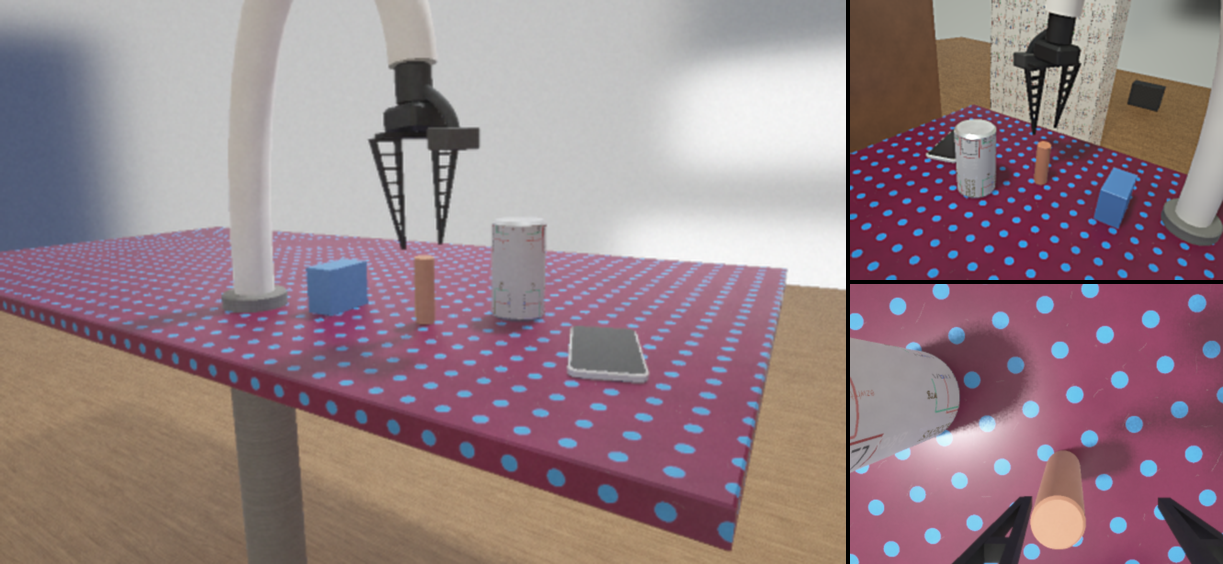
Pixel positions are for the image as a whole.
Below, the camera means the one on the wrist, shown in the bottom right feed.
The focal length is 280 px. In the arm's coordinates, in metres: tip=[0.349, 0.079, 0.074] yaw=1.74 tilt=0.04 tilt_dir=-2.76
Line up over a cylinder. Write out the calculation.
Cylinder: at (1060, 504)
Where the gripper would land: (1083, 443)
Offset right in the picture ≈ -0.015 m
Offset up in the picture ≈ -0.009 m
Picture right, in the arm's axes = (cos(yaw), sin(yaw)) = (cos(1.74), sin(1.74)) = (-0.168, 0.986)
Picture up, in the arm's axes = (-sin(yaw), cos(yaw)) = (-0.986, -0.168)
Move = offset right · picture right + offset up · picture up = -0.015 · (-0.168, 0.986) + (-0.009) · (-0.986, -0.168) = (0.011, -0.013) m
Target = tip + move = (0.349, 0.079) + (0.011, -0.013) = (0.360, 0.066) m
Distance to move = √(0.011² + (-0.013)²) = 0.017 m
Already lined up (within 0.02 m)? 0.017 < 0.02, so yes
